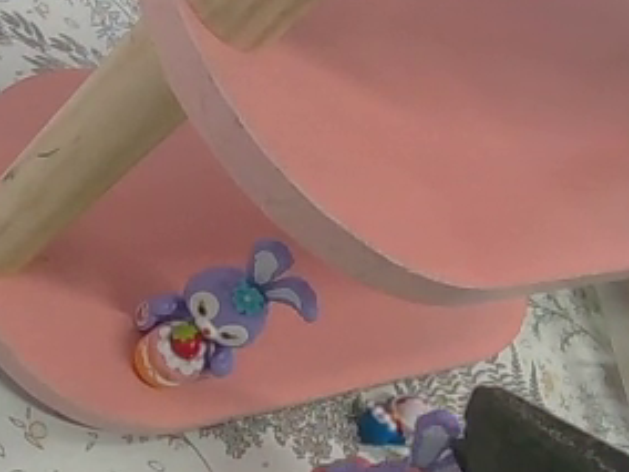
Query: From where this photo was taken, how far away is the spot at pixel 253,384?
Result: 15.8 in
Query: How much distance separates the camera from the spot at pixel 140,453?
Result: 15.0 in
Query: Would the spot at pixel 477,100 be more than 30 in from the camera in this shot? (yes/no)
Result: No
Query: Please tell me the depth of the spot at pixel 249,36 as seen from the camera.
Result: 9.0 in
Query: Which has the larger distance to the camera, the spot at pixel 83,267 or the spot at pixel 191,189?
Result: The spot at pixel 191,189
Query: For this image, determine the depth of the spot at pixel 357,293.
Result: 18.7 in
